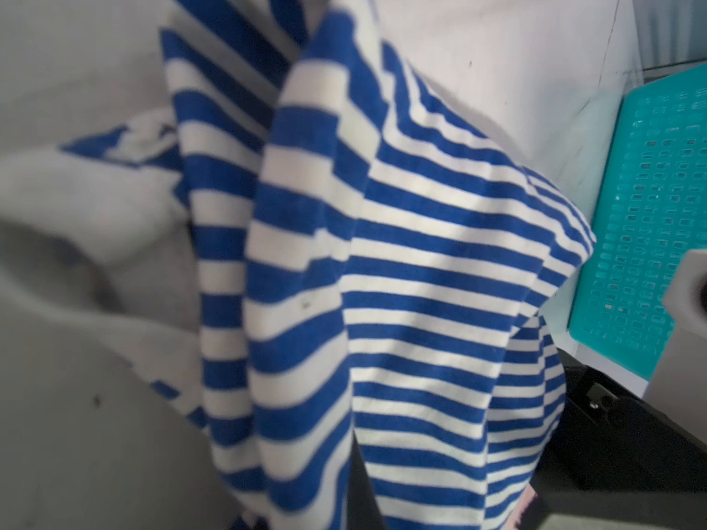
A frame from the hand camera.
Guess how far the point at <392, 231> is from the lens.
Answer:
The range from the camera to the point at <392, 231> is 0.085 meters.
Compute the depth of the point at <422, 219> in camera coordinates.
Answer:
Along the camera's viewing axis, the point at <422, 219> is 0.089 meters out.
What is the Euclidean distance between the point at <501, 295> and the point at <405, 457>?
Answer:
The point at <405, 457> lies at a distance from the point at <501, 295> of about 0.057 meters.
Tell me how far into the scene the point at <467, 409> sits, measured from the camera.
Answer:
Measured from the camera, the point at <467, 409> is 0.105 meters away.
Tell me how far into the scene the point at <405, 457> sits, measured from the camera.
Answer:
The camera is separated from the point at <405, 457> by 0.101 meters.
